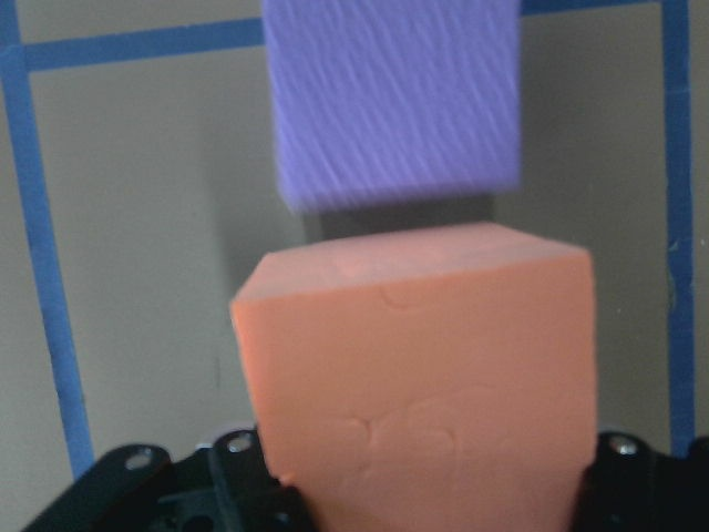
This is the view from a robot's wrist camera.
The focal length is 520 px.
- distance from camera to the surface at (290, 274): 10.9 centimetres.
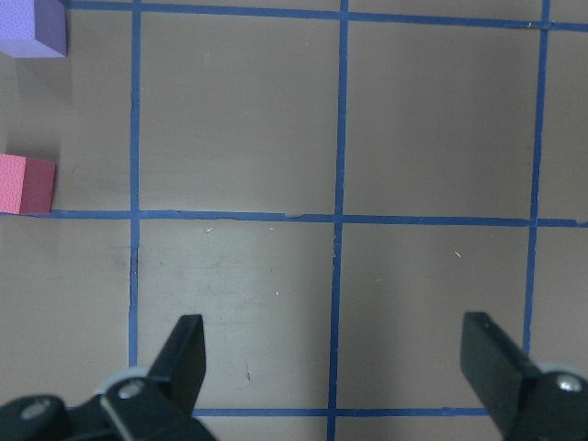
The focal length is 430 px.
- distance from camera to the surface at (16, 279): 50.0 centimetres.
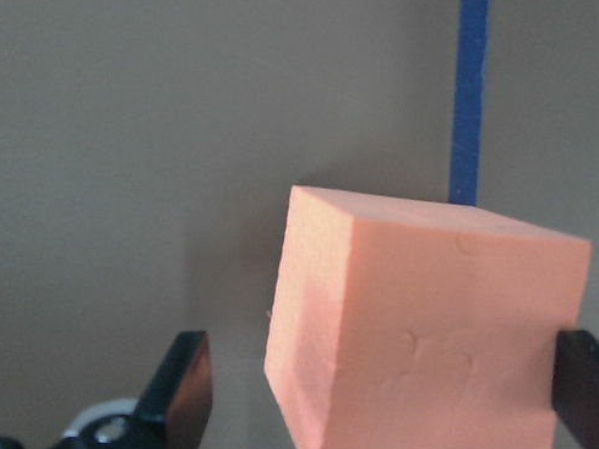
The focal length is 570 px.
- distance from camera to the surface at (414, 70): 18.0 centimetres.
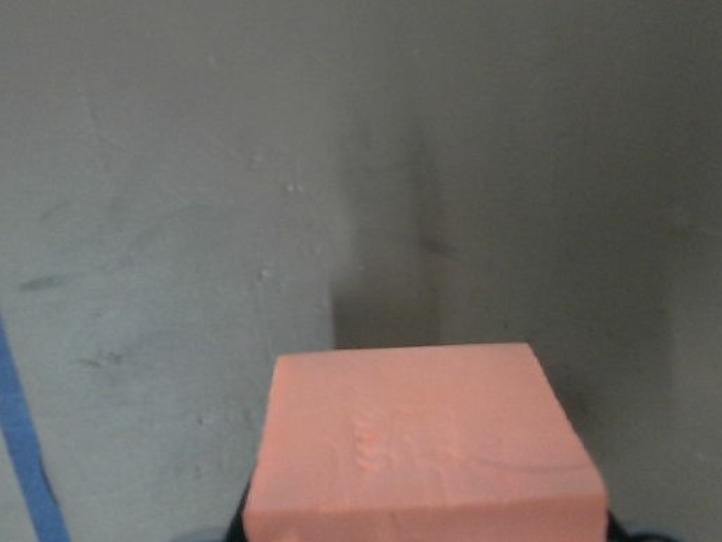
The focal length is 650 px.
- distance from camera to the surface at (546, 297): 18.2 centimetres.
